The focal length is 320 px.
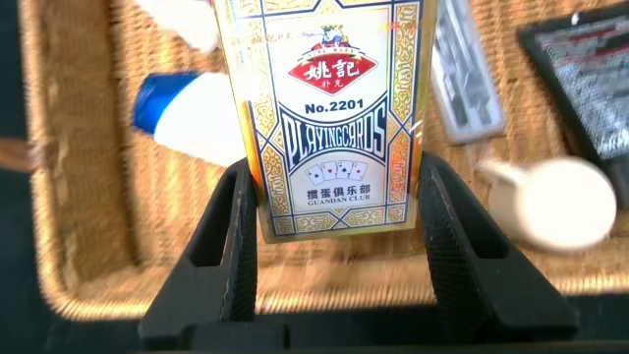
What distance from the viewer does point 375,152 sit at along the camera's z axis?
108mm

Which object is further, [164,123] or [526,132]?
[526,132]

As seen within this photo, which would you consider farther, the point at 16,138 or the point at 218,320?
the point at 16,138

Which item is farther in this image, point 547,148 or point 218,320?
point 547,148

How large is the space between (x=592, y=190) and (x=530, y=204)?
3.3 centimetres

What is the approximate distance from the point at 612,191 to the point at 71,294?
0.311 meters

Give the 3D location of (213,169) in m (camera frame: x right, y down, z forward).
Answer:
(-0.068, -0.004, 0.228)

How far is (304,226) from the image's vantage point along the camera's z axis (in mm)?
122

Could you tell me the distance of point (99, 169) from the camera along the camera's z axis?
0.696ft

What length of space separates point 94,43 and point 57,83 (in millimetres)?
47

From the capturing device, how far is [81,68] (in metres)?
0.206

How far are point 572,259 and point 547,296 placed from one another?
0.155 meters

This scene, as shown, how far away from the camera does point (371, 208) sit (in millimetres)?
119

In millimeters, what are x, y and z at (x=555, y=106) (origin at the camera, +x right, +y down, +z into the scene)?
(163, -46, 207)

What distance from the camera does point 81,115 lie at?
7.95 inches

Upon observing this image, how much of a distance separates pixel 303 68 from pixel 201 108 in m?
0.115

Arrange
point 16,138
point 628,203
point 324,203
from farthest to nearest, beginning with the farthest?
point 16,138 > point 628,203 > point 324,203

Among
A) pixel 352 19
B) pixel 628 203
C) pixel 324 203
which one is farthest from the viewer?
pixel 628 203

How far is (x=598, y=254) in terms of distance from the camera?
0.190 m

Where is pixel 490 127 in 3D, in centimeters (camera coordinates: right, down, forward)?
(11.7, -3.1, 20.2)

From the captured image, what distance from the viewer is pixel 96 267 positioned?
0.658ft

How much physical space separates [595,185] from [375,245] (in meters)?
0.128

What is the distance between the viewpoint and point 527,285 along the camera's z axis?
2.82 inches
